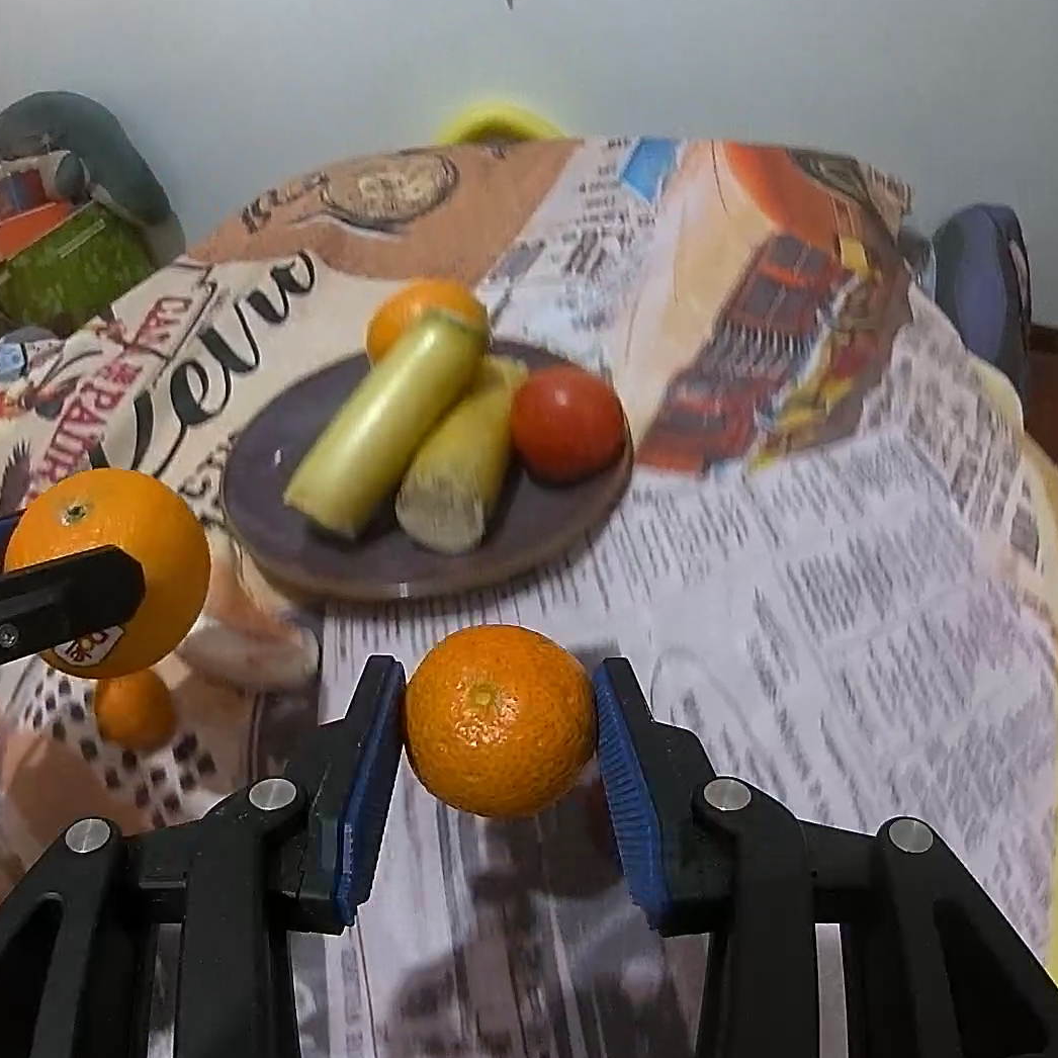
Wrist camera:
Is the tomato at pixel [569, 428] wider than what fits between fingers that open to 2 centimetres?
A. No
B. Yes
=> B. Yes
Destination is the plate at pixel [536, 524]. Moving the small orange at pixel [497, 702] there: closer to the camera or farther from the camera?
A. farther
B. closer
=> A. farther
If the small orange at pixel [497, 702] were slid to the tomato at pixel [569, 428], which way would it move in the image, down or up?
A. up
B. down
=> A. up
